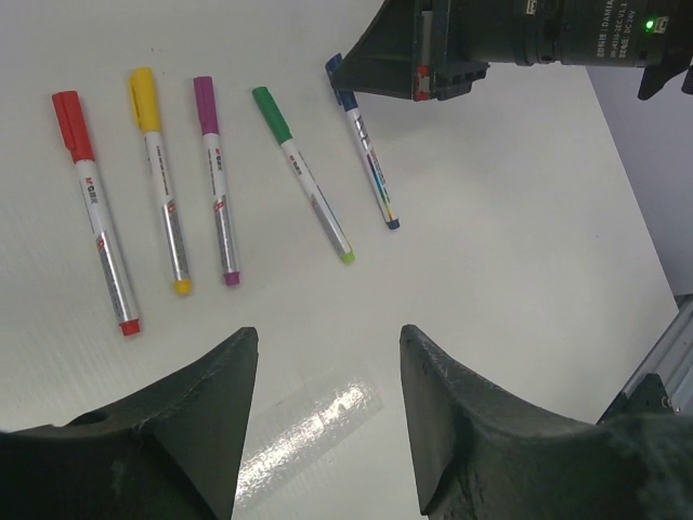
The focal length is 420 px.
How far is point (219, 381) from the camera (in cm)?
10.2
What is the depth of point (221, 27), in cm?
30.0
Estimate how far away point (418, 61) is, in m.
0.25
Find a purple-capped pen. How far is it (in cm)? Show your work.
Position in the image: (203, 83)
Edge pixels: (202, 77), (232, 285)
Size in pixels = sqrt((232 - 202)^2 + (285 - 77)^2) = 210 px
Actual size ≈ 13.8 cm
Depth = focal length * actual size / size in pixels = 420 * 13.8 / 210 = 27.6 cm
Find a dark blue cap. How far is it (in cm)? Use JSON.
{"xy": [344, 98], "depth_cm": 33.4}
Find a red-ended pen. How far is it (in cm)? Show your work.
Position in the image: (66, 102)
Edge pixels: (63, 92), (130, 334)
Size in pixels = sqrt((130 - 63)^2 + (334 - 92)^2) = 251 px
Actual size ≈ 13.9 cm
Depth = focal length * actual size / size in pixels = 420 * 13.9 / 251 = 23.3 cm
